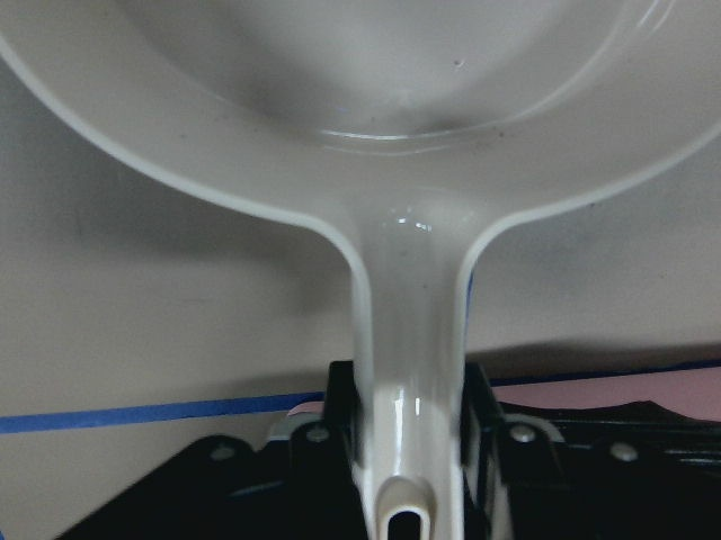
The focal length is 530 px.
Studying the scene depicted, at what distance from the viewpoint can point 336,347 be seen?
24.8cm

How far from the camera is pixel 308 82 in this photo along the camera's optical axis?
185 millimetres

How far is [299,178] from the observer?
0.156m

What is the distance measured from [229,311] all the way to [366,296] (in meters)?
0.110

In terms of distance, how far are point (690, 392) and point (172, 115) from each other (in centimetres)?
27.2

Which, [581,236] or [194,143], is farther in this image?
[581,236]

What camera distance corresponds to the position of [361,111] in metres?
0.189

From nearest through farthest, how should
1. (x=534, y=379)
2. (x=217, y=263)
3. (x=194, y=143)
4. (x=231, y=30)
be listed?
(x=194, y=143), (x=231, y=30), (x=217, y=263), (x=534, y=379)

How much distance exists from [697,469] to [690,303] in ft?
0.643

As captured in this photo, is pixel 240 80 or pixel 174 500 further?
pixel 240 80

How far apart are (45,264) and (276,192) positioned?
0.422ft

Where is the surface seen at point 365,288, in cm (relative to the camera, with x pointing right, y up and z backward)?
(-0.1, -0.5, -14.1)

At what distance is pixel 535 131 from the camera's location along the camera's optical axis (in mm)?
177

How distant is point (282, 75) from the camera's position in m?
0.183

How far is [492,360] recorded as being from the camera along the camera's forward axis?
26.4cm

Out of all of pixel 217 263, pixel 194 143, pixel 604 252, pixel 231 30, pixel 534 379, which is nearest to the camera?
pixel 194 143

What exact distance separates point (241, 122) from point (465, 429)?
0.120 m

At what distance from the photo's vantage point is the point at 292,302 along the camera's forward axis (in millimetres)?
234

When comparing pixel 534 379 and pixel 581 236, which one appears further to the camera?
pixel 534 379

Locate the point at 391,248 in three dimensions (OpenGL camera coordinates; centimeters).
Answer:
(0.6, 0.6, -14.8)

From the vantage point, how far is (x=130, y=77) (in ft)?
0.496

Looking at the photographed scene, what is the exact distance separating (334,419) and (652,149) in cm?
11.4

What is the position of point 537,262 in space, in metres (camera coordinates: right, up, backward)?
(0.077, 0.003, -0.242)
